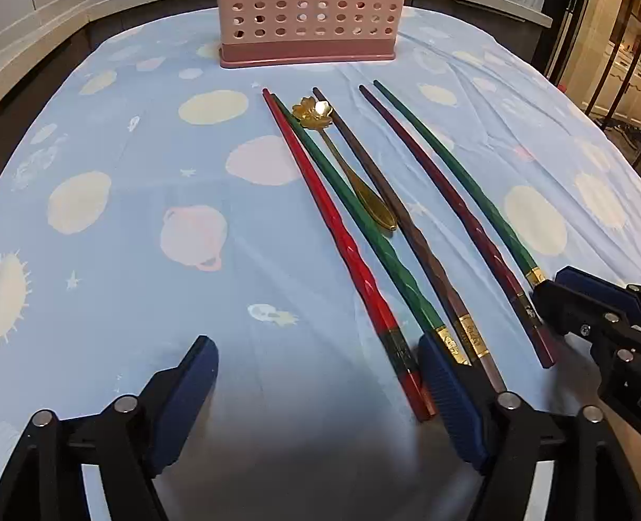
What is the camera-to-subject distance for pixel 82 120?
0.674 ft

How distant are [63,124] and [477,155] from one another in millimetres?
344

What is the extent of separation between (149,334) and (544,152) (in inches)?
12.00

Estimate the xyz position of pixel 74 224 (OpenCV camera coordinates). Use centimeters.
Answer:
(-14.0, -1.9, 14.5)

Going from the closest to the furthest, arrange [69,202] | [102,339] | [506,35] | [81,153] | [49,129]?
1. [102,339]
2. [69,202]
3. [81,153]
4. [49,129]
5. [506,35]

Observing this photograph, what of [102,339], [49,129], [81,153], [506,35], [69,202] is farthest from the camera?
[506,35]

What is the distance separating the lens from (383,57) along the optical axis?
281 millimetres

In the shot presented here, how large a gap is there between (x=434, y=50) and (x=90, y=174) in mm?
388

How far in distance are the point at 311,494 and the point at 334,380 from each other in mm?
45

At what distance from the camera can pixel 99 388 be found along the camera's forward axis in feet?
0.338

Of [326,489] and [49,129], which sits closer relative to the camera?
[326,489]

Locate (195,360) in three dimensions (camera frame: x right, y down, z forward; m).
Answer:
(-0.040, 0.032, 0.095)

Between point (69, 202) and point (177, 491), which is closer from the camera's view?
point (177, 491)

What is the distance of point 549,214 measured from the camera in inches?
6.87

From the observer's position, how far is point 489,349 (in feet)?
0.408

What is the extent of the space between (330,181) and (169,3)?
69.1 cm

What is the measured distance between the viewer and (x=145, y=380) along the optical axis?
10.8cm

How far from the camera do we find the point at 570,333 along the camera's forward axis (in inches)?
5.05

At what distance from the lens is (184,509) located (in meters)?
0.083

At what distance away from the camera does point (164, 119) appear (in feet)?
0.660

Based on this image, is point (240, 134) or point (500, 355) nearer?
point (500, 355)

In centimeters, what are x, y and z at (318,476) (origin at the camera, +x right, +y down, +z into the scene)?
(0.0, 7.6, 9.5)

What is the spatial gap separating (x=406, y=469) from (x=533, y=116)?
0.327m
